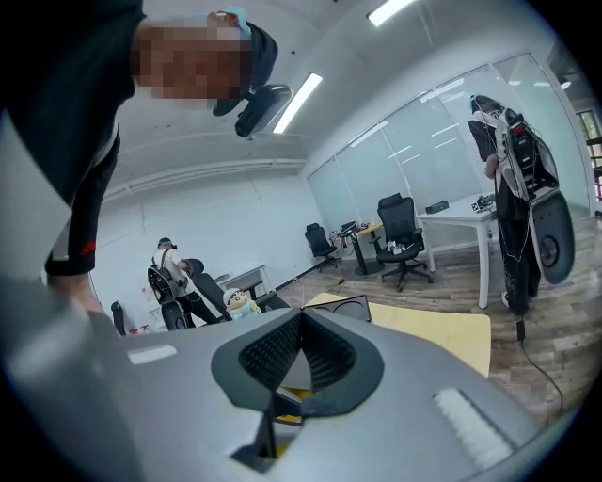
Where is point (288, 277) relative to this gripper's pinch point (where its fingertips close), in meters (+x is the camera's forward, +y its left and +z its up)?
(2.942, 0.348, -0.791)

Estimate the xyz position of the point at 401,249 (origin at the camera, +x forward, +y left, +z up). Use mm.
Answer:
(1395, -1065, -113)

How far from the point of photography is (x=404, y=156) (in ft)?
5.56

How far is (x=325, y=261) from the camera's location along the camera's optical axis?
11.140 ft

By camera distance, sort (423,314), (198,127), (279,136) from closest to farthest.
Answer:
(423,314) → (198,127) → (279,136)

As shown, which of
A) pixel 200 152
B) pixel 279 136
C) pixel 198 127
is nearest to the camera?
pixel 198 127

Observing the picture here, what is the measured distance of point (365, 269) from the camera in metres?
2.12

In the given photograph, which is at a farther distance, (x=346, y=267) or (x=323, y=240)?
(x=323, y=240)

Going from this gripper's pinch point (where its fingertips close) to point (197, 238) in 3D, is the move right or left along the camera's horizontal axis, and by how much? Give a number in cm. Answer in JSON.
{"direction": "left", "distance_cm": 195.6}

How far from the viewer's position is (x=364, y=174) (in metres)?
2.31

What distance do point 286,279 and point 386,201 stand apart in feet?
7.88

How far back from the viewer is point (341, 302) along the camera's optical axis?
1.165ft

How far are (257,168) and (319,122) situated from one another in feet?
5.48

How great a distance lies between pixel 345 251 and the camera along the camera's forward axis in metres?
3.11

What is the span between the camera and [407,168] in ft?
5.68

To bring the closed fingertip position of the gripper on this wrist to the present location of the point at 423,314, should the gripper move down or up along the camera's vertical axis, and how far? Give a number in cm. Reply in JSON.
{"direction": "down", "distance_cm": 13.3}

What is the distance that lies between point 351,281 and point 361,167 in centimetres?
198.8

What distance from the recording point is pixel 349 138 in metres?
2.26

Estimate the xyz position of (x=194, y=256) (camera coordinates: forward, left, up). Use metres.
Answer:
(2.174, 1.976, -0.319)

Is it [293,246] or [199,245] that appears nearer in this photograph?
[199,245]

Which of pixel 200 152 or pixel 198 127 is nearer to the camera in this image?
pixel 198 127

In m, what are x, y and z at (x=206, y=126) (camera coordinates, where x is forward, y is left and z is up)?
(1.994, 1.889, 2.162)

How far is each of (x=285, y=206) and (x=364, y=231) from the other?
1984 mm

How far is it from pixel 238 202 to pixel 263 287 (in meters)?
1.80

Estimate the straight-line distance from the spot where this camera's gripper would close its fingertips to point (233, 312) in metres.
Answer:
0.33

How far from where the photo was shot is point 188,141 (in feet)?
6.18

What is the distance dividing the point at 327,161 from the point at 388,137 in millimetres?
1342
